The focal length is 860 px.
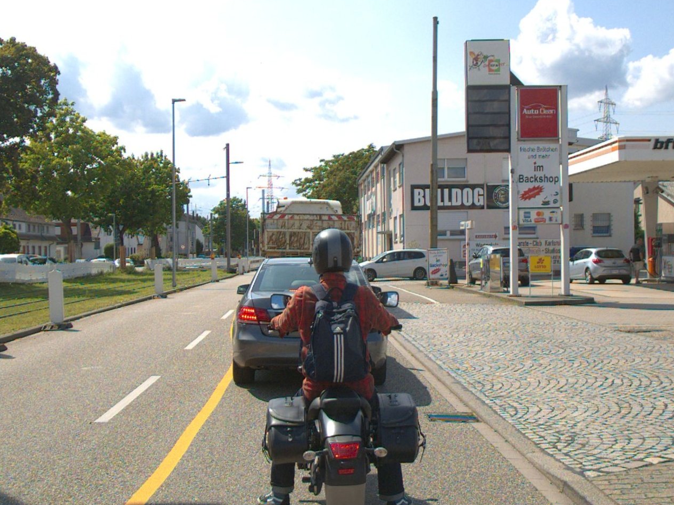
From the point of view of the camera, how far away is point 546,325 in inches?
660

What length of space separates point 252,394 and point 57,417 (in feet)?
7.13

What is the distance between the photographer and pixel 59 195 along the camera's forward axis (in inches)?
2108

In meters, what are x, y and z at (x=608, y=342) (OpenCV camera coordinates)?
(4.33, 1.36, 13.74)

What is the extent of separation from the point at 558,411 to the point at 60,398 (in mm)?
5243

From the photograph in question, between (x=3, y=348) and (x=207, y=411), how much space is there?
7.00 metres

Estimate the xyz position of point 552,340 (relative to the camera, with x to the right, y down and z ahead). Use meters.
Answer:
(3.55, 1.38, 14.16)

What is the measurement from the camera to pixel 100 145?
5760cm

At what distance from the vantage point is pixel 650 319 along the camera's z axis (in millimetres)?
18051

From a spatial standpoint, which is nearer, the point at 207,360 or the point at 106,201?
the point at 207,360

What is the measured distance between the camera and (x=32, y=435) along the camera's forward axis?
7368mm

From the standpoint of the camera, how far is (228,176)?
6977cm

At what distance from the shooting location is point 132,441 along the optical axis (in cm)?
712

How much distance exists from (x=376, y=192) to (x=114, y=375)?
190ft

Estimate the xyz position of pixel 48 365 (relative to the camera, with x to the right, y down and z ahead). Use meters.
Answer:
(-4.12, 1.54, 12.23)

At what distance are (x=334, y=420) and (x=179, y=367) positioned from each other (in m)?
7.59

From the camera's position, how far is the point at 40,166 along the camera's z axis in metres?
53.8

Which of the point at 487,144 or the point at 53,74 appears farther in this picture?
the point at 53,74

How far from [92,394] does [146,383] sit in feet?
2.68

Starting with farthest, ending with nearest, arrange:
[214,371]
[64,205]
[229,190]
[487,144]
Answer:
[229,190] → [64,205] → [487,144] → [214,371]

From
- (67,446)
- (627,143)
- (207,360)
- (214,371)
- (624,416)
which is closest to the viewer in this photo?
(67,446)

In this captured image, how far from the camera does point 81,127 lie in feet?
188

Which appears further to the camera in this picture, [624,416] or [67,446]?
[624,416]
